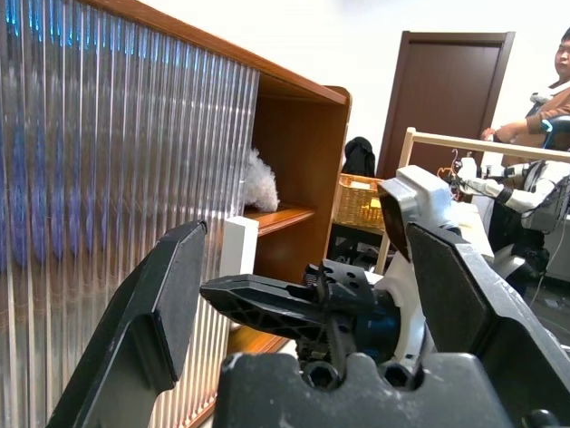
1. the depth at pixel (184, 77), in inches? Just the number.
9.1
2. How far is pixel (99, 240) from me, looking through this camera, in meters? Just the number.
0.207
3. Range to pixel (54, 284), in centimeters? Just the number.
19.1
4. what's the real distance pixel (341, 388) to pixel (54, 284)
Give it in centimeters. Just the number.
18.9
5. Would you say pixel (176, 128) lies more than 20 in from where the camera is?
No.
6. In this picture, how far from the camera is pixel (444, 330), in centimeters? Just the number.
8.9
